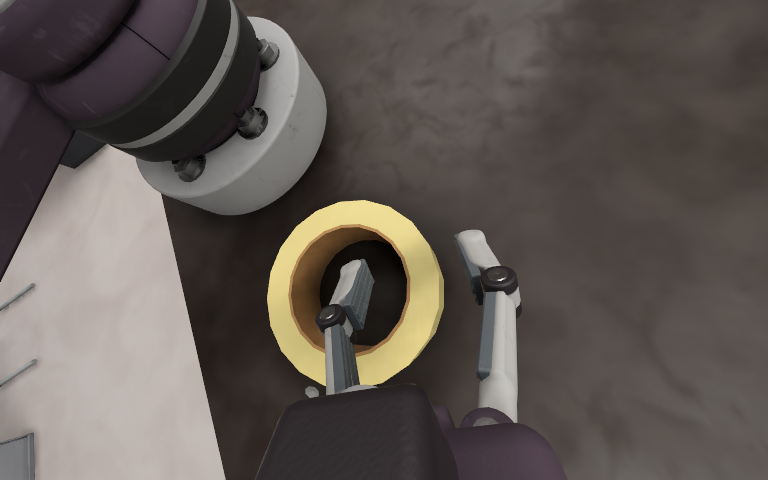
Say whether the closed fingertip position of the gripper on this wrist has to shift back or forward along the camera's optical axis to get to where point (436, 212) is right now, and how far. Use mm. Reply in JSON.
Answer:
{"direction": "forward", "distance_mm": 69}

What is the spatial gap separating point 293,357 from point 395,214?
0.106 m

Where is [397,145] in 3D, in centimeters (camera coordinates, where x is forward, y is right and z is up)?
(21.8, 1.1, 7.6)

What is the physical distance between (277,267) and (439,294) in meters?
0.107

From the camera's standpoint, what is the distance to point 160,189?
218mm

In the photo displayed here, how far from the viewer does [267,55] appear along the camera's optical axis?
8.24 inches

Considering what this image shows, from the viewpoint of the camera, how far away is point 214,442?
1.115 meters

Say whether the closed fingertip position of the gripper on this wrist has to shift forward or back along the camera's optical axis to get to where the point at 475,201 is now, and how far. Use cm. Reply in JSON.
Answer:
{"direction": "forward", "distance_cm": 6.3}

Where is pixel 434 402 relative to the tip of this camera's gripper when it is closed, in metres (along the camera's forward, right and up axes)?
(0.042, 0.018, -0.085)

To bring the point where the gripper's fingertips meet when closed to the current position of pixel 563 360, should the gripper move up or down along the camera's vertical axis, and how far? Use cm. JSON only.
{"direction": "down", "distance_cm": 5.3}

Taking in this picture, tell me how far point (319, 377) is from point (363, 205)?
105 millimetres

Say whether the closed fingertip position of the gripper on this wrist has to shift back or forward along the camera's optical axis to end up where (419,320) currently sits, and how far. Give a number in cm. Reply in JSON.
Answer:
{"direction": "forward", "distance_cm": 2.0}

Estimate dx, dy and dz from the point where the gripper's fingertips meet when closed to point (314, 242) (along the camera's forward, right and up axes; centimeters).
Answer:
(5.1, -5.9, 1.5)

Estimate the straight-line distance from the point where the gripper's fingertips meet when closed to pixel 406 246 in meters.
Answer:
0.034

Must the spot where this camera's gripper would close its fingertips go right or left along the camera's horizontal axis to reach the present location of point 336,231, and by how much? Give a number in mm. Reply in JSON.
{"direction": "left", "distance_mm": 44}

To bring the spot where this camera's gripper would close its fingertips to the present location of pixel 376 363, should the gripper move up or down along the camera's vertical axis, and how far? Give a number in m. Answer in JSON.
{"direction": "down", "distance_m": 0.051}

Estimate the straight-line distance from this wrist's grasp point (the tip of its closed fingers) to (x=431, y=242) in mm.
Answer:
70

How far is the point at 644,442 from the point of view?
0.139m

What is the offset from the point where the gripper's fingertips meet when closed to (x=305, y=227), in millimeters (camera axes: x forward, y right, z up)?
(55, -66, 24)

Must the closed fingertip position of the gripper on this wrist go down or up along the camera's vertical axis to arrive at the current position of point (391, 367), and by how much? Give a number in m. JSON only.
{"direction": "down", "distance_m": 0.052}
